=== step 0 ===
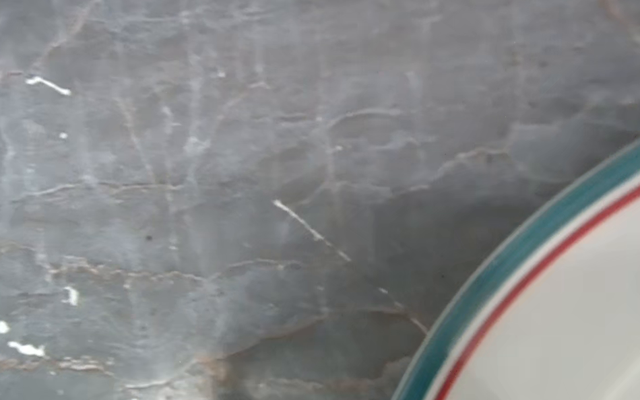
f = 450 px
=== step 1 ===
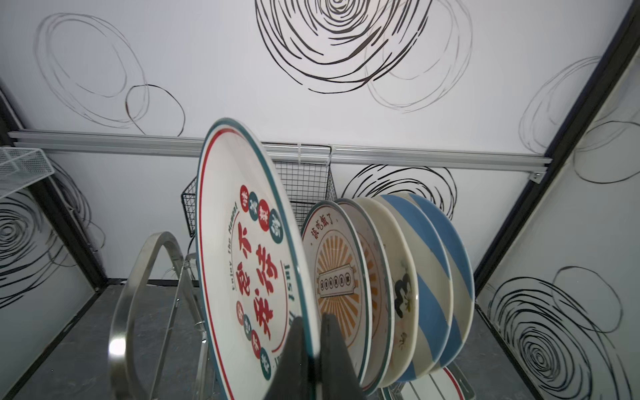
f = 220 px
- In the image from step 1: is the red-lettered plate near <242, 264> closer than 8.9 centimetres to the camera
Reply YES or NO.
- NO
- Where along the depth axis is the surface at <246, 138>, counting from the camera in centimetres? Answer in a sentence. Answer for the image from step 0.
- The camera is 11.9 centimetres from the surface at <246, 138>.
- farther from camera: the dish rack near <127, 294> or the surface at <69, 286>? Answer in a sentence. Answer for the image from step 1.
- The surface at <69, 286> is the farther one.
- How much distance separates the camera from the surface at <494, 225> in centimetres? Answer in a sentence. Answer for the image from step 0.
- That's 10.4 centimetres.
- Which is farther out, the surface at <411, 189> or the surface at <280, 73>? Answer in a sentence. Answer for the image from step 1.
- The farther one is the surface at <411, 189>.
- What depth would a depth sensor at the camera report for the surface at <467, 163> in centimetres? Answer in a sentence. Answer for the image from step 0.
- It's roughly 10.6 centimetres from the lens.
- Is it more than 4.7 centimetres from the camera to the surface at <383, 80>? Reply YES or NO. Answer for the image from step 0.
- YES
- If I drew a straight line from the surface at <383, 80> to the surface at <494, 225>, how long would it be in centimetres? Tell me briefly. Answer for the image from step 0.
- About 4.1 centimetres.
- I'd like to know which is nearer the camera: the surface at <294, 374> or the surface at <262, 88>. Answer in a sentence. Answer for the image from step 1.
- The surface at <294, 374> sits closer.
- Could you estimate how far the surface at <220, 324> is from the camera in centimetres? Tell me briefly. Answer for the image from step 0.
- Roughly 11.8 centimetres from the viewpoint.
